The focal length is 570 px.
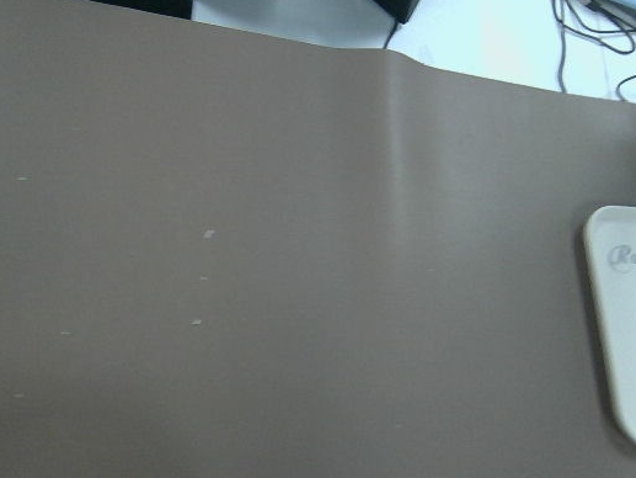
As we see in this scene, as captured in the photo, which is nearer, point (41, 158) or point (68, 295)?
point (68, 295)

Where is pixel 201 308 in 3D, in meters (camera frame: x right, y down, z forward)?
(-0.088, 0.052, 0.424)

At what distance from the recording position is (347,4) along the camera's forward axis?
72.2 centimetres

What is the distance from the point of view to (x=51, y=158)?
0.43 meters

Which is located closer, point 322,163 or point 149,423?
point 149,423

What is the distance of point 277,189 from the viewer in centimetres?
48.1

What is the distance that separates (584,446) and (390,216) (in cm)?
25.6

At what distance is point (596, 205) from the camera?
1.921 feet

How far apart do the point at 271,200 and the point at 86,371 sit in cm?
19.4

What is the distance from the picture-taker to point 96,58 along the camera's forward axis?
0.47m

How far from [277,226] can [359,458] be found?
0.629 ft

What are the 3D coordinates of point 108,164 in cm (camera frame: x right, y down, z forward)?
(-16.2, -5.8, 44.2)

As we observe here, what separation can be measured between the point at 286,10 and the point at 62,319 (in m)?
0.46

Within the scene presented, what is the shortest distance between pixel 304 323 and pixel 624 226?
355 millimetres

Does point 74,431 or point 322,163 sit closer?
point 74,431

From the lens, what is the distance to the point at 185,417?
0.39 metres

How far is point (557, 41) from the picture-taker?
0.82 meters

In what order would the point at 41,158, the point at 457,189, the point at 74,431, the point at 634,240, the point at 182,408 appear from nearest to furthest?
the point at 74,431 → the point at 182,408 → the point at 41,158 → the point at 457,189 → the point at 634,240

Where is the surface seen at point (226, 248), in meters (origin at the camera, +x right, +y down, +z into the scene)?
(-0.072, 0.007, 0.448)

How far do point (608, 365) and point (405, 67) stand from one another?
0.34 meters

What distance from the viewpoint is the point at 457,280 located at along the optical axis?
504 mm

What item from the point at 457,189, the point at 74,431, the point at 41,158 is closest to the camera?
the point at 74,431

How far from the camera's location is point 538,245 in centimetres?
54.4
